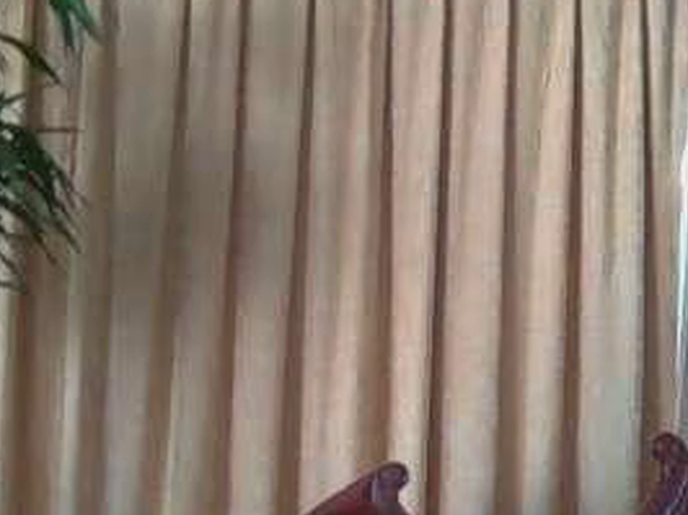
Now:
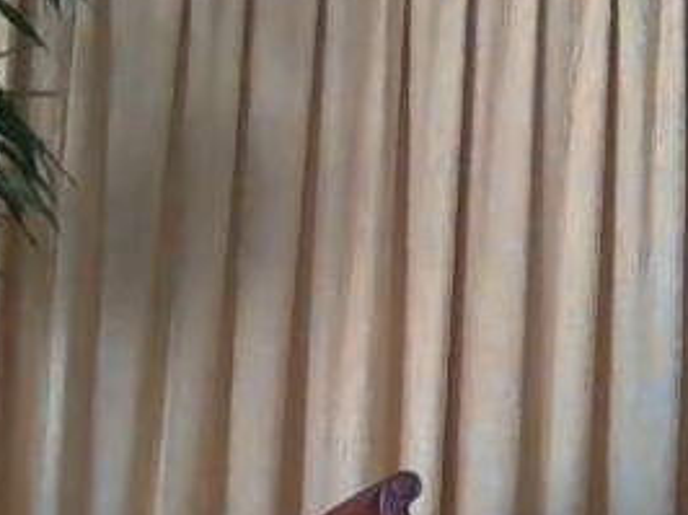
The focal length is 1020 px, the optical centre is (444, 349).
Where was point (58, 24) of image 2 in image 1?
[72, 62]
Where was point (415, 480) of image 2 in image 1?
[402, 470]
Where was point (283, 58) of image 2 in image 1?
[275, 87]
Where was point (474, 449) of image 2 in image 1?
[456, 442]
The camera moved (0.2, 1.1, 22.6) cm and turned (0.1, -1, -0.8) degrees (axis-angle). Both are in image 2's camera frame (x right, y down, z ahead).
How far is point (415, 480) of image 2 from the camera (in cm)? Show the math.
Match in image 1: (402, 470)
Lens distortion: small
Without the rotation = (402, 470) rotated by (-0.1, 1, 0.8) degrees = (418, 471)
Disparity in y = 471 - 480 = -9 px, too small to triangulate
Estimated depth ≈ 183.9 cm
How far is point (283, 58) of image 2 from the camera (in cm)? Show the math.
Match in image 1: (275, 87)
Lens distortion: small
Without the rotation = (275, 87) rotated by (-0.1, 1, 0.8) degrees = (297, 87)
Disparity in y = 87 - 58 = 29 px
Pixels from centre = 87 - 349 = -262 px
Depth = (focal length × move down - pixels from centre × move ahead) / disparity = (1020 × 1.1 - (-262) × 22.6) / 29 = (1122 - (-5921.2)) / 29 = 7043.2 / 29 = 242.9 cm
